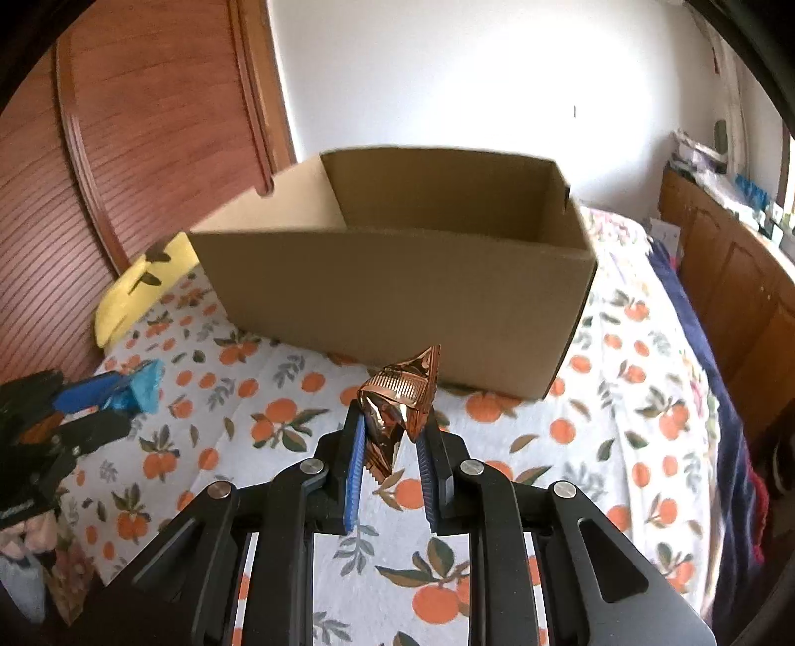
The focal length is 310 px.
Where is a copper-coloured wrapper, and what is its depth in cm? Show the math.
Location: (396, 398)
Edge pixels: (362, 409), (428, 416)
Size in the image = √((428 - 362)² + (416 - 409)²) = 66 px
Real size ≈ 2.4 cm
Depth = focal length × real size / size in the image = 310 × 2.4 / 66 = 11.3 cm
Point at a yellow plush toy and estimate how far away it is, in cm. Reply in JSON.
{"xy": [155, 272], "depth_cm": 53.5}
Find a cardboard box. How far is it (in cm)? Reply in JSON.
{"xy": [373, 254], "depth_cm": 16.4}
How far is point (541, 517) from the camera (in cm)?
6.3
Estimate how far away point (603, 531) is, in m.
0.047
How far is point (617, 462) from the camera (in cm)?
15.5
